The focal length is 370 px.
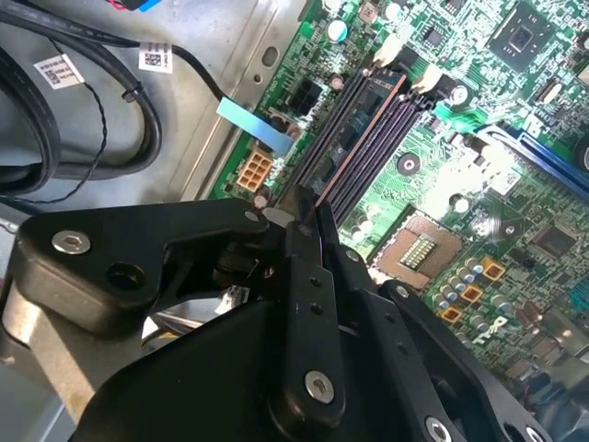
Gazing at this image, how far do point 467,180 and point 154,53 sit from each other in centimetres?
16.3

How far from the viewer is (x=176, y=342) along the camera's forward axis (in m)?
0.069

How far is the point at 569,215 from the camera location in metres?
0.204

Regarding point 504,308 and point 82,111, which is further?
point 504,308

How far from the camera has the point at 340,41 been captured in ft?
0.527

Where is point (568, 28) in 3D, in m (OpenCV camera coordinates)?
(0.123, -0.086, 0.162)

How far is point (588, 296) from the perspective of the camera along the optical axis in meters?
0.222

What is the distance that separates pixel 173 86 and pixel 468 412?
0.176m

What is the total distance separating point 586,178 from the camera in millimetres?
187

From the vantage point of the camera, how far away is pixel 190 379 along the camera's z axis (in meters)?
0.061

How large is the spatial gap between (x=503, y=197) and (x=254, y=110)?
0.464ft

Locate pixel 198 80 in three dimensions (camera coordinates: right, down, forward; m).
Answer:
(-0.047, -0.068, 0.177)

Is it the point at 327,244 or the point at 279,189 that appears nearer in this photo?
the point at 327,244

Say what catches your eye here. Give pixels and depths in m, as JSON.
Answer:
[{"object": "ram", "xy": [355, 139], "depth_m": 0.174}]

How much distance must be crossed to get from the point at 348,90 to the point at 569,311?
8.02 inches

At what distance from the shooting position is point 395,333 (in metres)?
0.086

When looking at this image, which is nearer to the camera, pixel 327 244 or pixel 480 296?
pixel 327 244

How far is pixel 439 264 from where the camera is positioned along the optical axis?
0.213m
